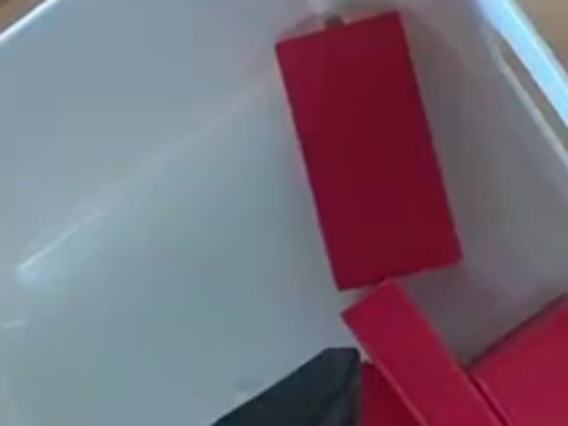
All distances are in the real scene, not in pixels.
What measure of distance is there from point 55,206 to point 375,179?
8.3cm

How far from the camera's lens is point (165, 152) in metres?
0.23

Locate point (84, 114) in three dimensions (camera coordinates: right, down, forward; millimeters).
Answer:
(-41, -21, 201)

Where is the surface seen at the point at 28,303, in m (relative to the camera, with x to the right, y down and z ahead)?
(-0.064, 0.024, 0.242)

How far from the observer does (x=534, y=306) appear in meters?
0.21

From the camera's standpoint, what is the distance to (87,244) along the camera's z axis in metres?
0.24

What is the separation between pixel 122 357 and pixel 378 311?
76 mm

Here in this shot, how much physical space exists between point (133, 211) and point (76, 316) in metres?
0.03

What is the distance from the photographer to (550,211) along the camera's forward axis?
8.33 inches

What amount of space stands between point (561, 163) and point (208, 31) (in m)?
0.09

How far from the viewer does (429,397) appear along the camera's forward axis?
0.19m

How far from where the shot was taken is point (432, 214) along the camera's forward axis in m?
0.20

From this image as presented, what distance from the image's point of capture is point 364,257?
0.21m

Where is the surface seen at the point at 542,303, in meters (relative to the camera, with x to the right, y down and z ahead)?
(0.065, 0.023, 0.211)

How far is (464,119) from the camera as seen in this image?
21.7 cm

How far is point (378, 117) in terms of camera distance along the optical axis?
20.7cm
